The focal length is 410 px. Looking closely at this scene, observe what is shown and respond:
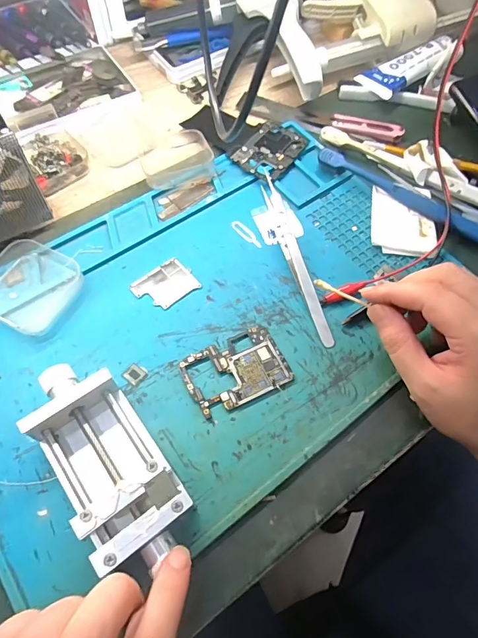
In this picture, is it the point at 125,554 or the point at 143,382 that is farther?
the point at 143,382

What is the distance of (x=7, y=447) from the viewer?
260 millimetres

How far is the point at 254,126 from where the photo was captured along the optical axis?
1.305 ft

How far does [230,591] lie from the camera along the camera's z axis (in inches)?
9.06

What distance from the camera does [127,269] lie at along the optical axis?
0.323 meters

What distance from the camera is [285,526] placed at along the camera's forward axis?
0.246 m

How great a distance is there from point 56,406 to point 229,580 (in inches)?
5.55

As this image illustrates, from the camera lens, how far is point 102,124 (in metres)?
0.393

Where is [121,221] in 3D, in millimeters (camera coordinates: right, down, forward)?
(-97, -80, 340)

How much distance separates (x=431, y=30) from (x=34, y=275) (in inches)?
18.00

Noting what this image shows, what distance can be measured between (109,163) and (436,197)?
0.977 feet

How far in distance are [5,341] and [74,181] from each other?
159 mm

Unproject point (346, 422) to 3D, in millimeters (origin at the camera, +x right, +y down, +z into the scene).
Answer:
(71, 69, 273)

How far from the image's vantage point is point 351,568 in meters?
0.504

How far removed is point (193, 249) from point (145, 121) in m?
0.163

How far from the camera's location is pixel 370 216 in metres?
0.353

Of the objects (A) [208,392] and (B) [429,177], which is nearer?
(A) [208,392]

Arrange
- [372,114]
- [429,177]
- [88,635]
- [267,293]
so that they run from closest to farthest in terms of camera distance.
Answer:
[88,635] < [267,293] < [429,177] < [372,114]

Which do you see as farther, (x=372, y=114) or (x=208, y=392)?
(x=372, y=114)

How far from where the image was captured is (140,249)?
33.1cm

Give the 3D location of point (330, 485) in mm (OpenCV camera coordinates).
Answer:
(57, 104, 257)

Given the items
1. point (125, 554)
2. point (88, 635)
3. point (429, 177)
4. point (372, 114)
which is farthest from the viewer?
point (372, 114)

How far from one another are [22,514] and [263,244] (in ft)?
0.818
